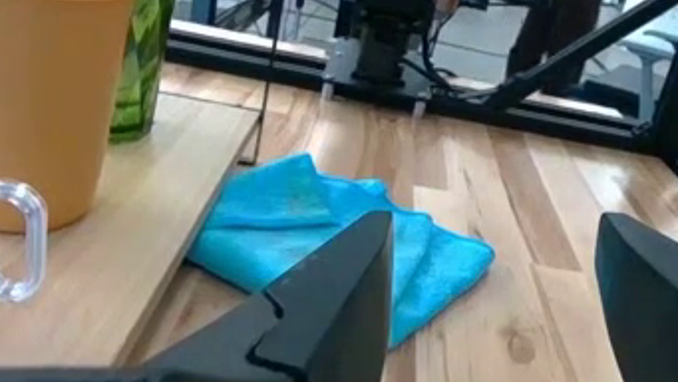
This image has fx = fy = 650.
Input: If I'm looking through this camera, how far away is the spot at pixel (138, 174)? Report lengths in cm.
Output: 42.1
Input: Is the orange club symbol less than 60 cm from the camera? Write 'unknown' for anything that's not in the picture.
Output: unknown
